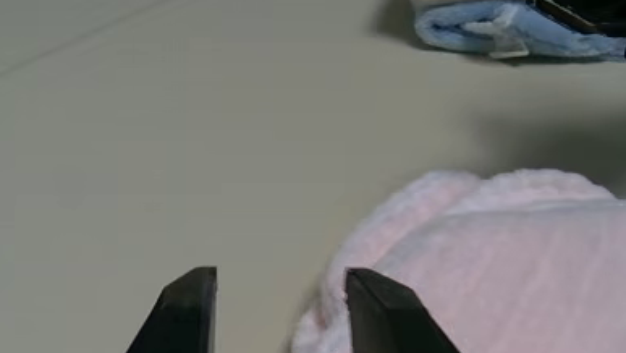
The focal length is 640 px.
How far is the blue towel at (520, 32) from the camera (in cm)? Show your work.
True span ≈ 3.4 cm
Edges: (520, 57), (521, 2)
Apparent span = sqrt((521 - 520)^2 + (57 - 2)^2) = 55 px
Depth = focal length * true span / apparent span = 640 * 3.4 / 55 = 39.6 cm
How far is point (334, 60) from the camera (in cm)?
42.1
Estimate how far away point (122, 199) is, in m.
0.30
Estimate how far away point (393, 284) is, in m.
0.11
